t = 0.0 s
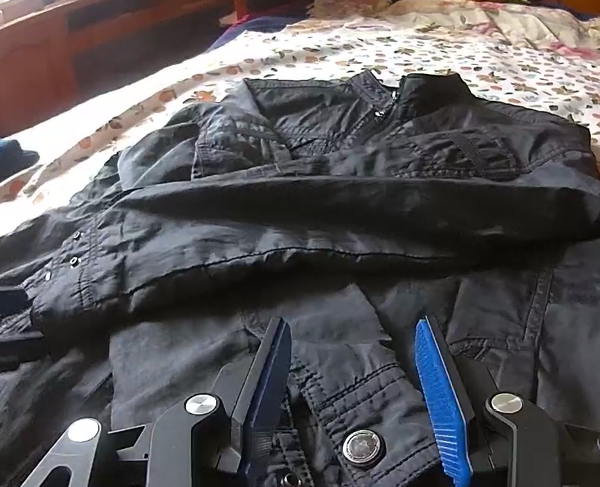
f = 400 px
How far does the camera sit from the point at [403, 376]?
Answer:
Roughly 16.1 centimetres
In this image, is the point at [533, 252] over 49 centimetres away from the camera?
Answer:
No
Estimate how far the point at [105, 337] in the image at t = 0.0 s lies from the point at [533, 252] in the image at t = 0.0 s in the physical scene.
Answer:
Roughly 27.8 centimetres
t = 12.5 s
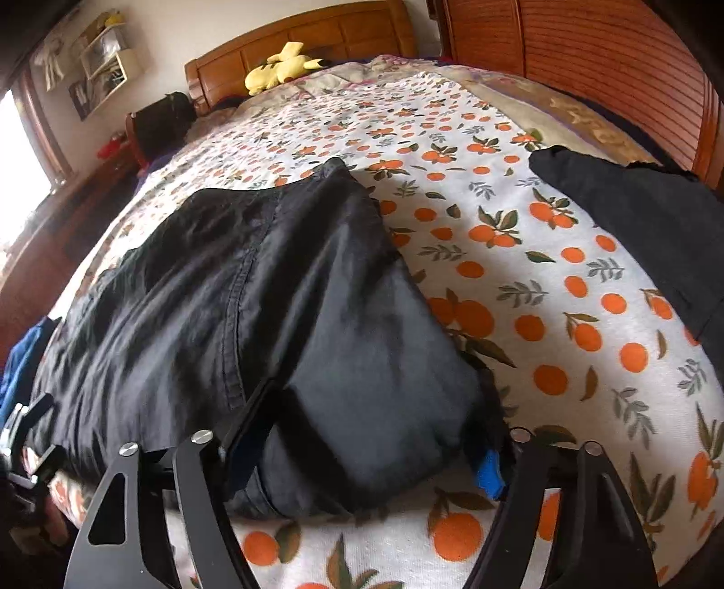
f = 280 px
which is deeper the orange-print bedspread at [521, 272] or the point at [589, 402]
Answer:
The orange-print bedspread at [521, 272]
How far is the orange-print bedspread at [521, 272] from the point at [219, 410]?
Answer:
Roughly 20.4 centimetres
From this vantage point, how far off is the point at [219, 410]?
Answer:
Roughly 10.8 centimetres
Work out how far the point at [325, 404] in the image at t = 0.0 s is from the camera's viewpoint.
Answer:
Roughly 16.1 centimetres
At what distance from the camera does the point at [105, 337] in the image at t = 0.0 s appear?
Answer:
Roughly 21.5 centimetres
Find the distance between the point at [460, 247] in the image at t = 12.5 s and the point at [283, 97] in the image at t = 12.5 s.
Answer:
Roughly 140.4 centimetres
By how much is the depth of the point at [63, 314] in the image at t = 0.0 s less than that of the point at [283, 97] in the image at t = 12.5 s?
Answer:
85.0 centimetres
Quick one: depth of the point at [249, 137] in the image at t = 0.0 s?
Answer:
Roughly 40.8 centimetres
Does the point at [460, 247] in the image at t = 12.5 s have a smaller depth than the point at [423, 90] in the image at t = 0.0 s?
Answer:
Yes
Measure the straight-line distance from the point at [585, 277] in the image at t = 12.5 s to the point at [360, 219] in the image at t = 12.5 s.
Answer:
Roughly 16.7 centimetres
